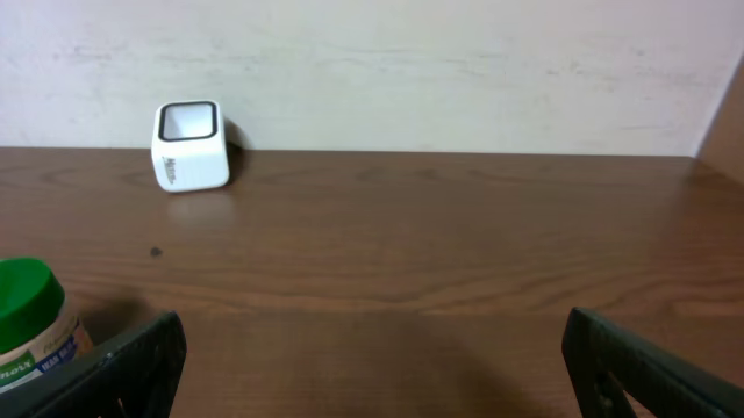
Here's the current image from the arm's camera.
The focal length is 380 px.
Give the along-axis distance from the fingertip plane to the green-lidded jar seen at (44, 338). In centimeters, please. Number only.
8.8
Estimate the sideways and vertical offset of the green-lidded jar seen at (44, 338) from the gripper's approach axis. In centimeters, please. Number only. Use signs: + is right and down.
-18.3, 8.3
